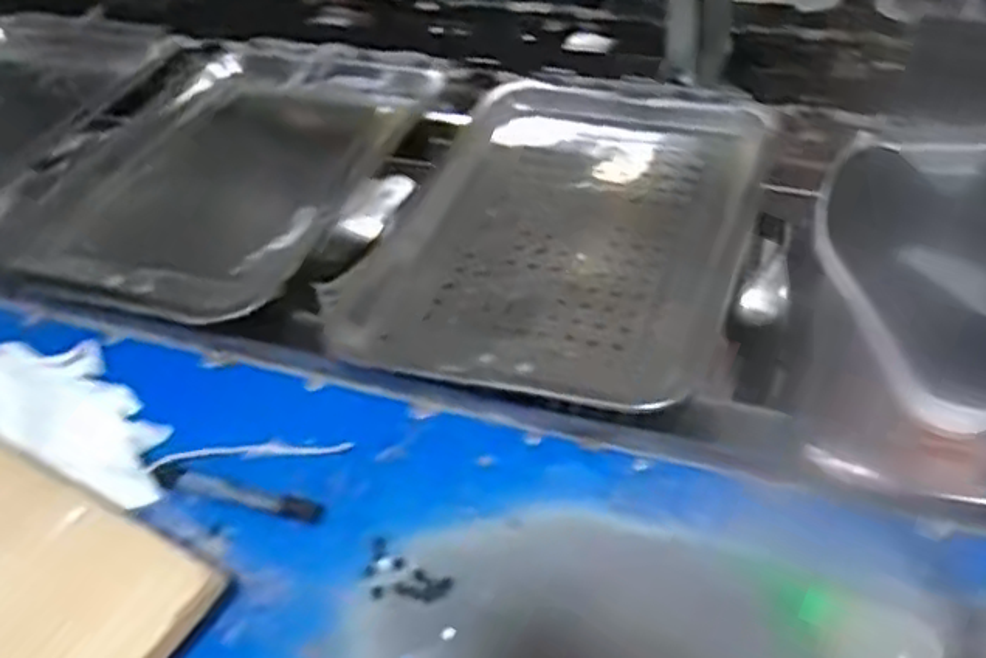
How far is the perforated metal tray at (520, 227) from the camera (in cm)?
68.0
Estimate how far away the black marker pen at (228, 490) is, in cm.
56.2
